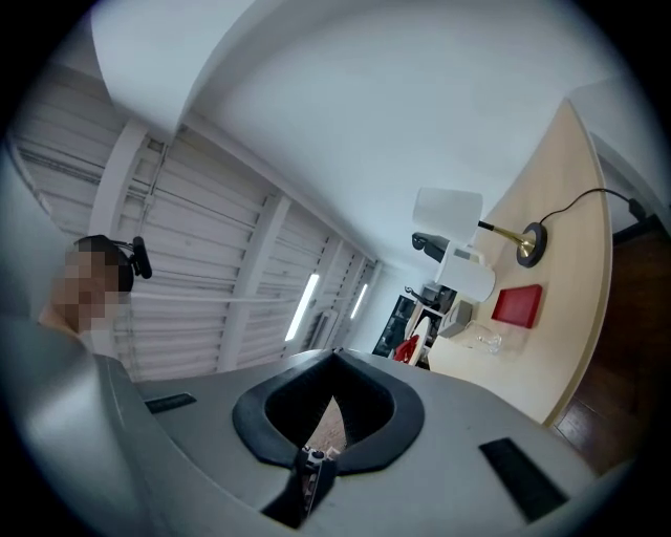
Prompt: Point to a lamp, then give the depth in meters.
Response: (448, 209), 0.4 meters

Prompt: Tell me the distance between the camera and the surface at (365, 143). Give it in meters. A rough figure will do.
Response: Depth: 0.7 meters.

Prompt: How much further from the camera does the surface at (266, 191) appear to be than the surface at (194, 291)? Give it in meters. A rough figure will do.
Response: I'd say 0.3 meters.

